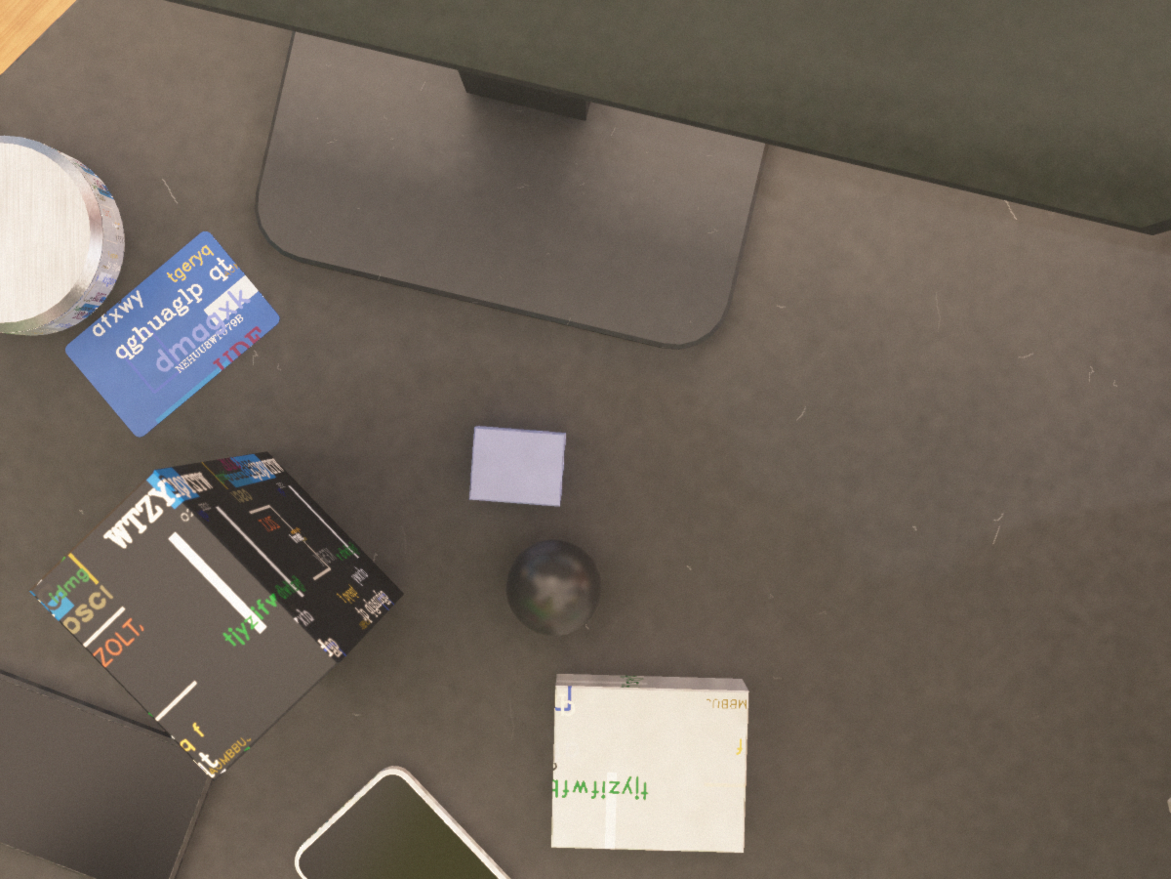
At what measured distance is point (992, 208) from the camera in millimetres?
598

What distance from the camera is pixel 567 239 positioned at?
588 millimetres

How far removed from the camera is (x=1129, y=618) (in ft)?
1.979

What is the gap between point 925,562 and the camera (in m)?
0.603

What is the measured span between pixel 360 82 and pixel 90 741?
323mm

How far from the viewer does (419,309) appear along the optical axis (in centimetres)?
59.9

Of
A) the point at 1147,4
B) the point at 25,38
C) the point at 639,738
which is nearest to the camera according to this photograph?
the point at 1147,4

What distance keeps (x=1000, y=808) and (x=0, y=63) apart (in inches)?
52.62

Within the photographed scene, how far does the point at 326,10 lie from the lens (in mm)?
457

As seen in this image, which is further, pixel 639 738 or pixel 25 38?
pixel 25 38

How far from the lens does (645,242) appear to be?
58.8 cm

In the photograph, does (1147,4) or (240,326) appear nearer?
(1147,4)

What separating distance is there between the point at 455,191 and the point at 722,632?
23.5 cm

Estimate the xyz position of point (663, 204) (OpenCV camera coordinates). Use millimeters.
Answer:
(35, -105, 588)

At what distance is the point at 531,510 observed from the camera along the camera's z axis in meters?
0.602

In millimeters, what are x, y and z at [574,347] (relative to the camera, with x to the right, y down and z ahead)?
(-5, -42, 600)

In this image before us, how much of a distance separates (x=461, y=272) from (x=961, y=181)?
222 millimetres

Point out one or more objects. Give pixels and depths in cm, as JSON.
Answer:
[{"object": "box", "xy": [218, 600], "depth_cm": 44.4}, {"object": "card", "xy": [172, 334], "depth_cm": 59.9}]
